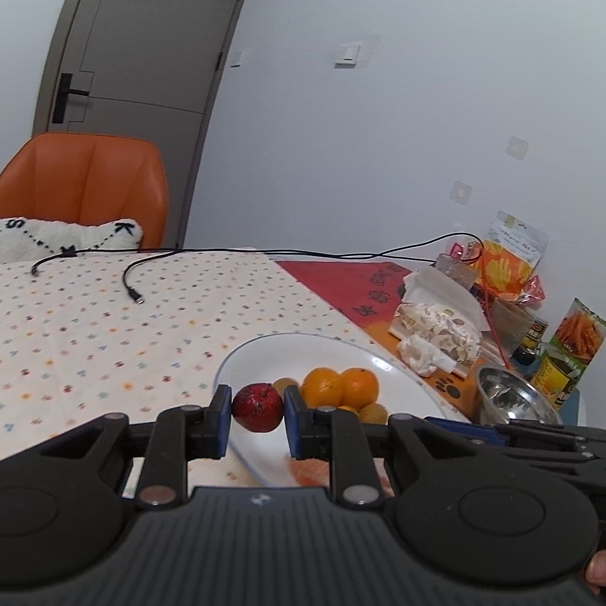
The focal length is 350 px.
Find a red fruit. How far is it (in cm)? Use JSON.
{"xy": [256, 404], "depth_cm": 14.5}
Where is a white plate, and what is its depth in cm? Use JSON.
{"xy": [266, 358], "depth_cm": 31.0}
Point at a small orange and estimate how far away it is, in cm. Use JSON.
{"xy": [360, 382], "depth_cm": 29.6}
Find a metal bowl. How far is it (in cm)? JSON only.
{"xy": [505, 396], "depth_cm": 35.3}
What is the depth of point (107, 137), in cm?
78.1
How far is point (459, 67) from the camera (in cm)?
65.7
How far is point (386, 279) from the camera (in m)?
0.74
